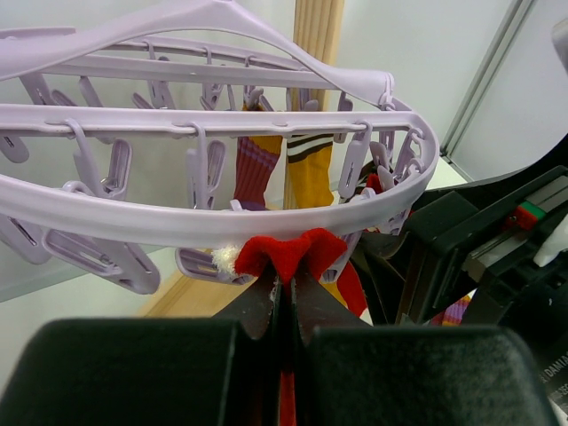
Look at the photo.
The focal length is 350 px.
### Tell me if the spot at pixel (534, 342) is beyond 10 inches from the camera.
No

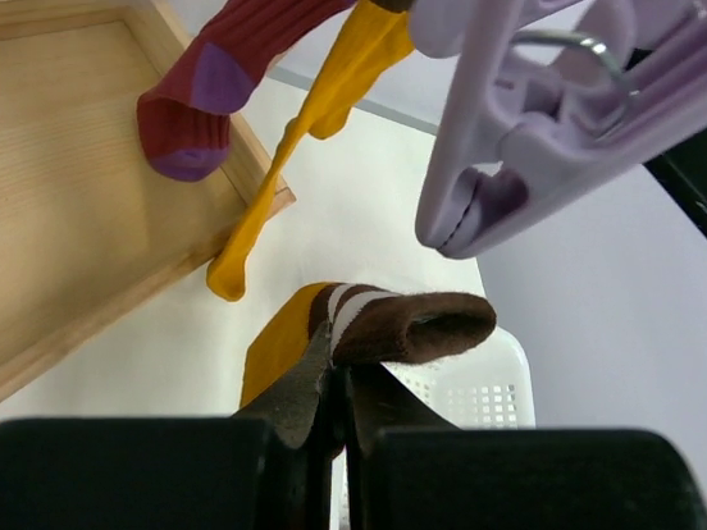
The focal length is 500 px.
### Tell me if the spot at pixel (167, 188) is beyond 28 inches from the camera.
No

